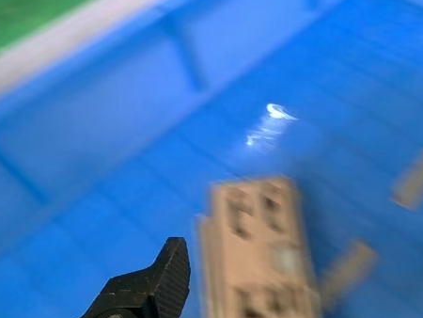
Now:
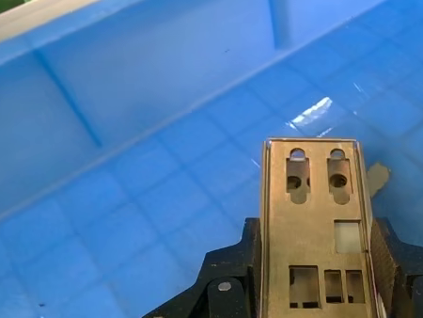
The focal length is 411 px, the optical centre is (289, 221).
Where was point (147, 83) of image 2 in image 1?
[81, 143]
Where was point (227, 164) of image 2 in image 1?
[163, 204]
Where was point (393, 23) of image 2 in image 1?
[299, 59]
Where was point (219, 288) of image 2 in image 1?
on the gripper
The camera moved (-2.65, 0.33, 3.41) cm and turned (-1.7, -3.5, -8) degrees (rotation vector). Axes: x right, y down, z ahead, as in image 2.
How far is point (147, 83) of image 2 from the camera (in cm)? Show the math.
Match in image 1: (81, 143)
Lens distortion: small
Corrected for the turn = (81, 143) rotated by (1.7, 3.5, 8) degrees = (124, 107)
Parallax in y = 107 − 83 = 24 px
Pixels from centre = 107 − 221 = -114 px
Depth = (focal length × move down − pixels from centre × move ahead) ÷ parallax = (411 × 0.33 − (-114) × 3.41) ÷ 24 = (135.63 − (-388.74)) ÷ 24 = 524.37 ÷ 24 = 21.8 cm
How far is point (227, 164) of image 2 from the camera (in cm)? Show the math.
Match in image 1: (163, 204)
Lens distortion: small
Corrected for the turn = (163, 204) rotated by (1.7, 3.5, 8) degrees = (194, 177)
Parallax in x = 194 − 227 = -33 px
Pixels from centre = 194 − 289 = -95 px
Depth = (focal length × move right − pixels from centre × move ahead) ÷ parallax = (411 × (-2.65) − (-95) × 3.41) ÷ (-33) = (-1089.15 − (-323.95)) ÷ (-33) = -765.2 ÷ (-33) = 23.2 cm
